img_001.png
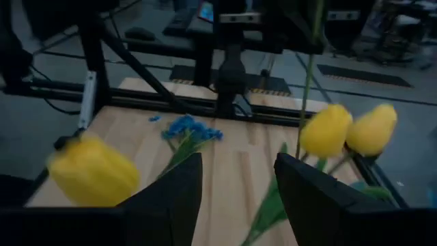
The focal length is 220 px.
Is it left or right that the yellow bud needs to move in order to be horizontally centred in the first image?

left

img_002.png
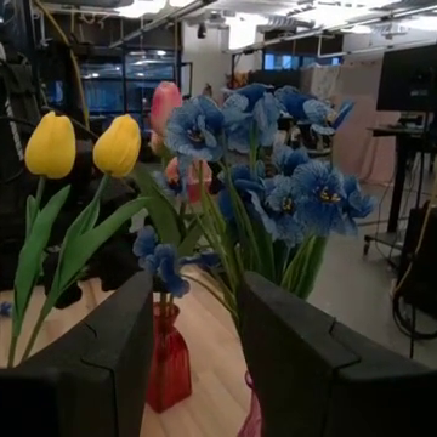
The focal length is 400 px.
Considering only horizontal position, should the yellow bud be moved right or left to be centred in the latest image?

right

